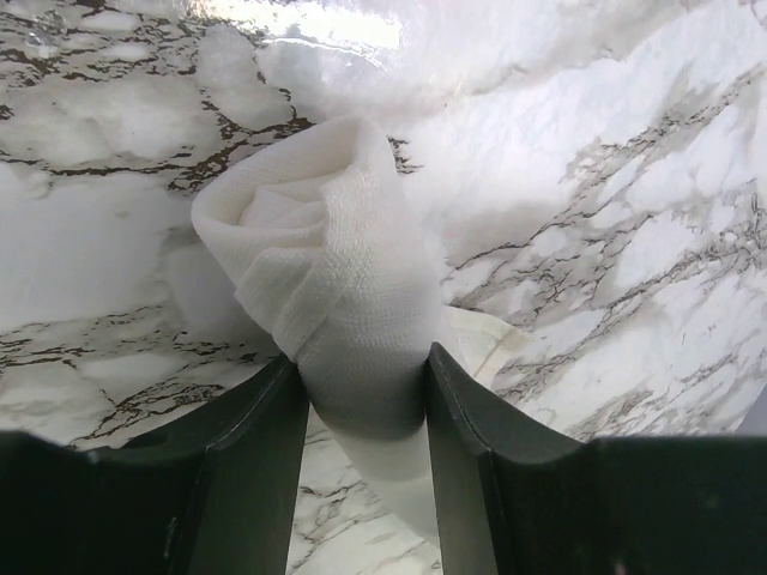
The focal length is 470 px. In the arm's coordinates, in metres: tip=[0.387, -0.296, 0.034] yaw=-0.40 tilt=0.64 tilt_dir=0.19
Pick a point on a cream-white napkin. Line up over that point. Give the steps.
Cream-white napkin: at (309, 227)
Spot straight below the gripper: (366, 352)
Error right in the image ≈ -0.017 m
Error up in the image ≈ 0.049 m
Image right, in the arm's axes = (cos(yaw), sin(yaw)) = (cos(-0.40), sin(-0.40)) = (0.921, -0.389)
Image up, in the arm's axes = (-sin(yaw), cos(yaw)) = (0.389, 0.921)
Move = error right × image right + error up × image up = -0.017 × (0.921, -0.389) + 0.049 × (0.389, 0.921) = (0.003, 0.052) m
Target = tip + move = (0.387, -0.296) + (0.003, 0.052) = (0.390, -0.244) m
Length of the move = √(0.003² + 0.052²) = 0.052 m
Lined up before the move (within 0.02 m)? 0.052 ≥ 0.02, so no
